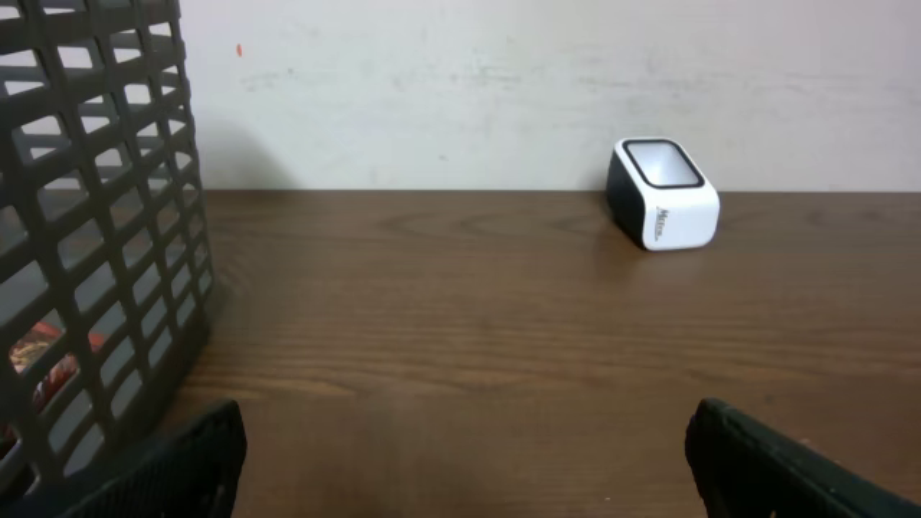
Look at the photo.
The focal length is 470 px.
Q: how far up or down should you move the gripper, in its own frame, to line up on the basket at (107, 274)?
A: 3.5 cm down.
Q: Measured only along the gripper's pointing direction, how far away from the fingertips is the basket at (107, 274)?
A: 13.1 cm.
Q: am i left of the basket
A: No.
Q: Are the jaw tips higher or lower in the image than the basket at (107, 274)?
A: Lower.
